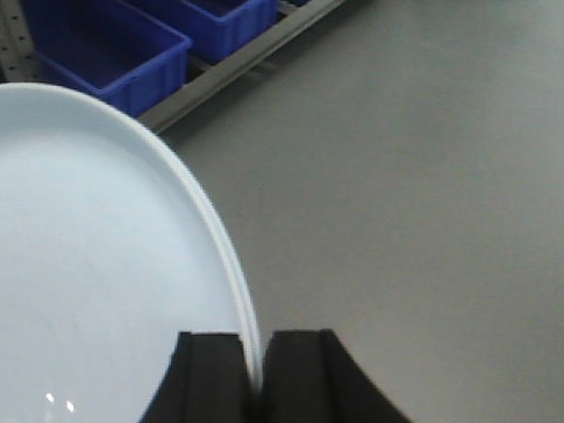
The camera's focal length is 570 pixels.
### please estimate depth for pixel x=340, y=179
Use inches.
63.3

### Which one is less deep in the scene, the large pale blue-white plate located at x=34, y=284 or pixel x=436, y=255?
large pale blue-white plate located at x=34, y=284

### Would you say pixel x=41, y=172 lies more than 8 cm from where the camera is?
yes

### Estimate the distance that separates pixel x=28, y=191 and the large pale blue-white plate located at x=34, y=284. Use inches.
1.1

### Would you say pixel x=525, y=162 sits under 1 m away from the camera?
no

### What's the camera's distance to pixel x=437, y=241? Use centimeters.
148.5

